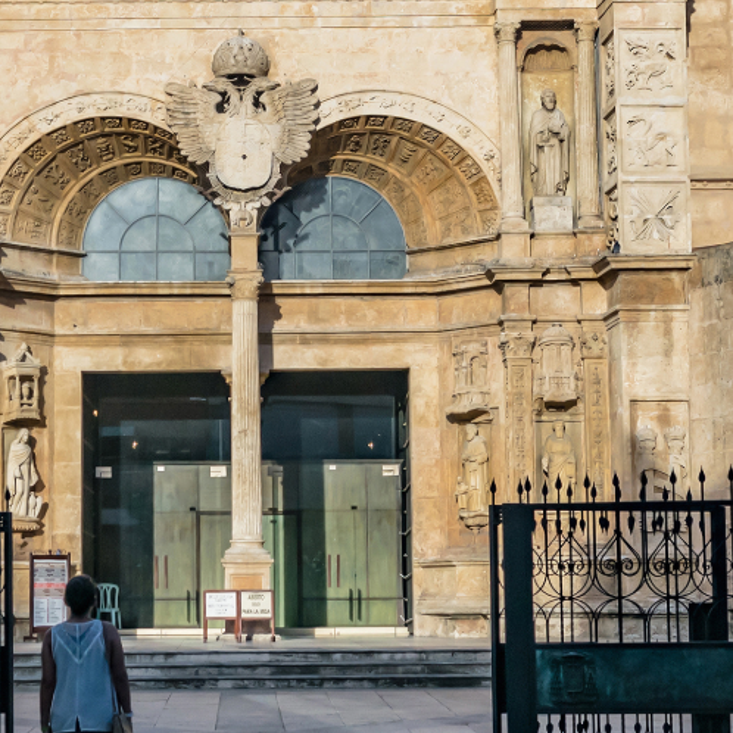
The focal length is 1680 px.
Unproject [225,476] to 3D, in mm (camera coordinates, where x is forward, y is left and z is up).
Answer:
(25116, 2105, -1643)

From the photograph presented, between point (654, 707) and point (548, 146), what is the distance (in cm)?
1600

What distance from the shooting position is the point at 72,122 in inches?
945

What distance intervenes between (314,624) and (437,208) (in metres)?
6.52

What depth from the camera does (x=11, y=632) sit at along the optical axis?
30.5ft

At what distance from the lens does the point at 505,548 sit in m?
9.50

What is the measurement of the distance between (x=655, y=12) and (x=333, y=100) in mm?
4632

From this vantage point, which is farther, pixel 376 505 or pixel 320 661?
pixel 376 505

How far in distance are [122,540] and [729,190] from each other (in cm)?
1049

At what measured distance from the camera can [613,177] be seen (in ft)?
78.4

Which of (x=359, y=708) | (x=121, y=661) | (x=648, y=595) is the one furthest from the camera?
(x=648, y=595)

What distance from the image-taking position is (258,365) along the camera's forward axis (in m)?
24.4

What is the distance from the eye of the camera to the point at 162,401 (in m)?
25.2

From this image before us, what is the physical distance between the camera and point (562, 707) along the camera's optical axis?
9.40 metres

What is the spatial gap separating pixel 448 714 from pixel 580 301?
8.38 m

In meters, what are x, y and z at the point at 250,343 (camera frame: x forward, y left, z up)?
(24.12, 1.66, 0.33)

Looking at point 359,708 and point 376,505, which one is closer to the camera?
point 359,708

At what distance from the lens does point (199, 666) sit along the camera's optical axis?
20555 mm

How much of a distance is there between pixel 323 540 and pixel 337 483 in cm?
89

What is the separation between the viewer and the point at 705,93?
85.3 ft

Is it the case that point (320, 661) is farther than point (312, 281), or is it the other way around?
point (312, 281)

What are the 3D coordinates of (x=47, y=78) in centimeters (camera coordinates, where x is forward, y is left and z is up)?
(2407, 461, 417)

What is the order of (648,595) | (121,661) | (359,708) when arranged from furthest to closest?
(648,595), (359,708), (121,661)
